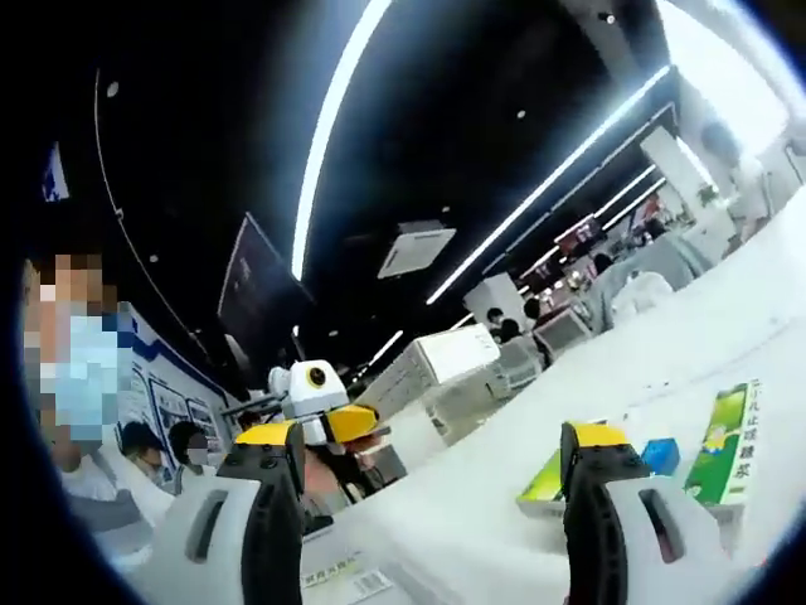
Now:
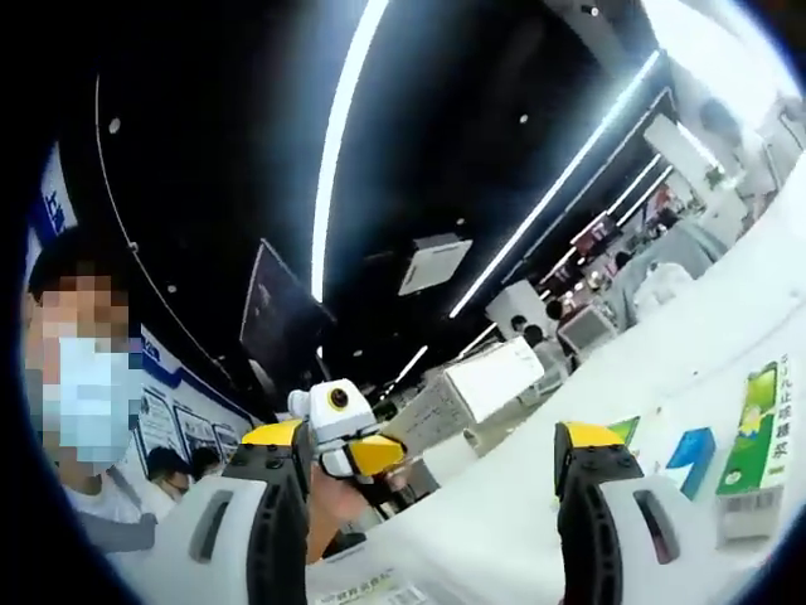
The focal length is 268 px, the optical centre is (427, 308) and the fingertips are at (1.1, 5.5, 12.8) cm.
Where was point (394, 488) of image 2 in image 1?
[363, 467]
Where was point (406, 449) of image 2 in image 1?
[378, 415]
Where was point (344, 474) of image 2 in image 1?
[318, 443]
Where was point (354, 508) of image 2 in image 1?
[322, 484]
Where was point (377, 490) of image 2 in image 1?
[346, 468]
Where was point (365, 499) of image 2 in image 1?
[334, 476]
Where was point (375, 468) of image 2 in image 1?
[349, 435]
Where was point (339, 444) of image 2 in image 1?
[315, 416]
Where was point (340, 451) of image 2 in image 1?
[317, 420]
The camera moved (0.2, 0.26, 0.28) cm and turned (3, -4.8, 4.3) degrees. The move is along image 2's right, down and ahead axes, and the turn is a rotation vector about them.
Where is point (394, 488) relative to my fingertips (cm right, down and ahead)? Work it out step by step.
Match in image 1: (363, 467)
Lens distortion: too large to triangulate
Depth by eye ≈ 23.5 cm
Right of the camera ≈ -3.5 cm
Down from the camera ≈ 19.0 cm
From the fingertips = (right, down, depth) - fingertips = (-3.5, 19.0, 23.5) - (1.1, 5.5, 12.8) = (-4.6, 13.5, 10.7) cm
Would the fingertips close on that exact spot? no
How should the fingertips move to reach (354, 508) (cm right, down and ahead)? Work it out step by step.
Match in image 1: (322, 484)
Lens distortion: too large to triangulate
Depth by eye ≈ 22.3 cm
Right of the camera ≈ -8.0 cm
Down from the camera ≈ 21.8 cm
From the fingertips = (right, down, depth) - fingertips = (-8.0, 21.8, 22.3) - (1.1, 5.5, 12.8) = (-9.1, 16.3, 9.5) cm
Would the fingertips close on that exact spot? no
